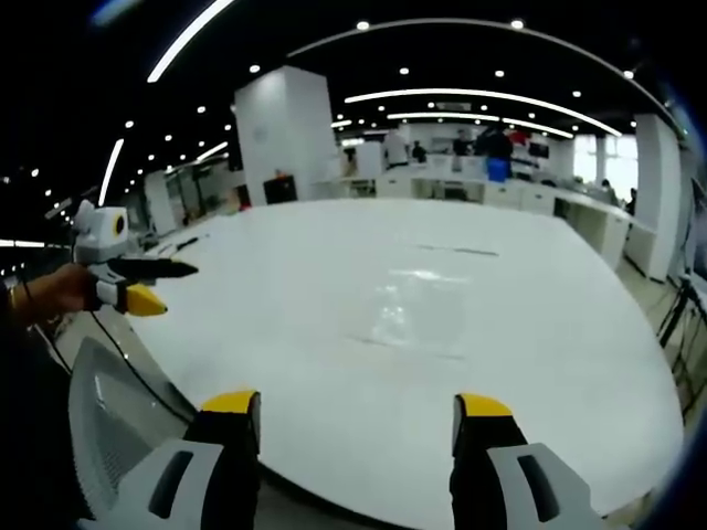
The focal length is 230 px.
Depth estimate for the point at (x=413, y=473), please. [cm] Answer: 16.0 cm
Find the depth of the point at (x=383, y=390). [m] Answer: 0.254 m
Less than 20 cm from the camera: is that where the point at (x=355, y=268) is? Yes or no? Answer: no
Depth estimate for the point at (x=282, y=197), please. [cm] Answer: 254.0 cm
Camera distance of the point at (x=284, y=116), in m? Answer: 2.155 m
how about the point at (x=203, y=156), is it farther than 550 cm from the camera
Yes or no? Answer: no
